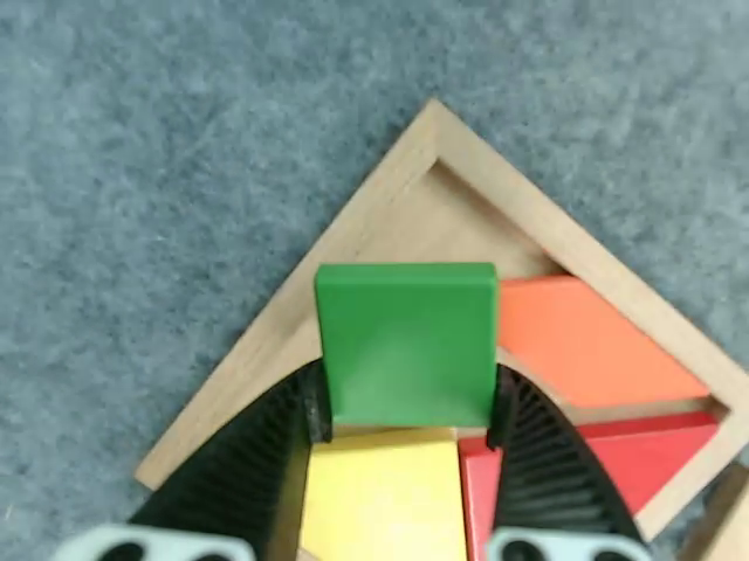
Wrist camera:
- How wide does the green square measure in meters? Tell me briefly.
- The green square: about 0.036 m.
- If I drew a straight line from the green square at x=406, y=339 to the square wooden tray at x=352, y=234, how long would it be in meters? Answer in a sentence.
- I get 0.032 m.
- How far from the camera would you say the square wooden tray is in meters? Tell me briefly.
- Estimated at 0.125 m.
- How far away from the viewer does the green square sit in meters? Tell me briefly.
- Approximately 0.106 m.
